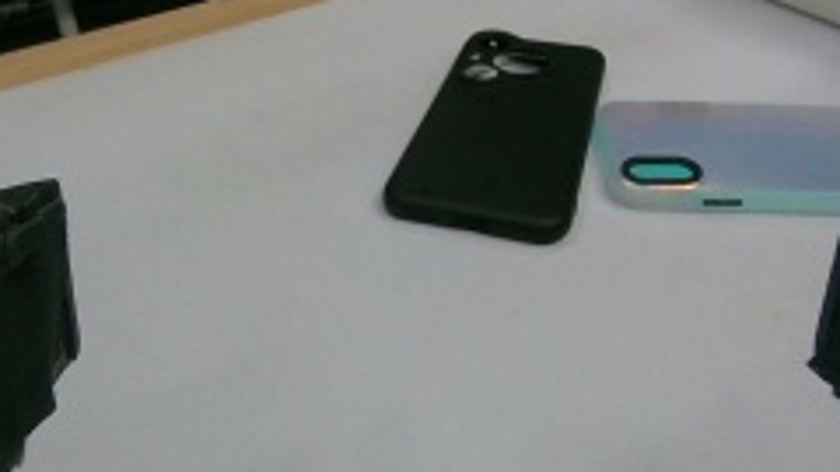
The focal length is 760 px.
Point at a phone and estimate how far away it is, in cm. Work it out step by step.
Location: (491, 166)
Edges: (425, 118), (586, 151)
Apparent span = sqrt((586 - 425)^2 + (151 - 118)^2) = 164 px
Physical span: about 7.4 cm
Distance = focal length * physical span / apparent span = 760 * 7.4 / 164 = 34.3 cm
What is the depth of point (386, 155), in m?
0.353
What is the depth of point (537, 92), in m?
0.375
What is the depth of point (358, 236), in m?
0.307
